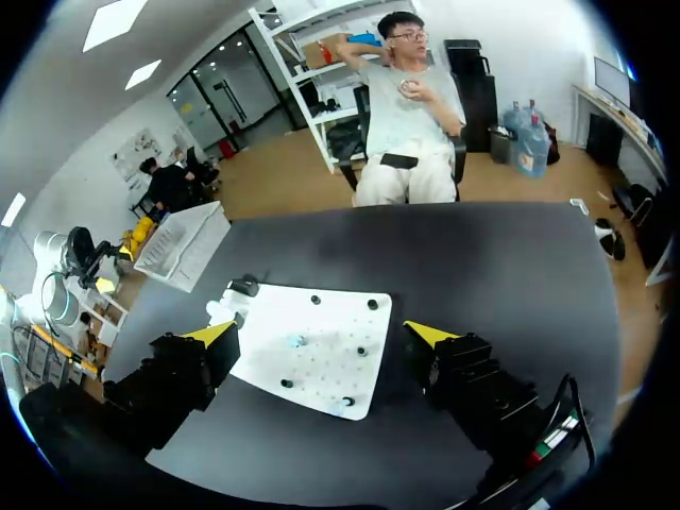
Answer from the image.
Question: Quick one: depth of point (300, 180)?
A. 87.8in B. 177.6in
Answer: A.

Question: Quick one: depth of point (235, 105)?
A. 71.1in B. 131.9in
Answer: B.

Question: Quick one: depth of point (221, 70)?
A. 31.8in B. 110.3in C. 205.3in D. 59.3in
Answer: B.

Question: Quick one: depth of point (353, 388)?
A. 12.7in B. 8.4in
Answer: B.

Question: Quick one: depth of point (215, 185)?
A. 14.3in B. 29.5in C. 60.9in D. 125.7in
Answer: D.

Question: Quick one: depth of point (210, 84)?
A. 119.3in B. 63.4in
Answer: A.

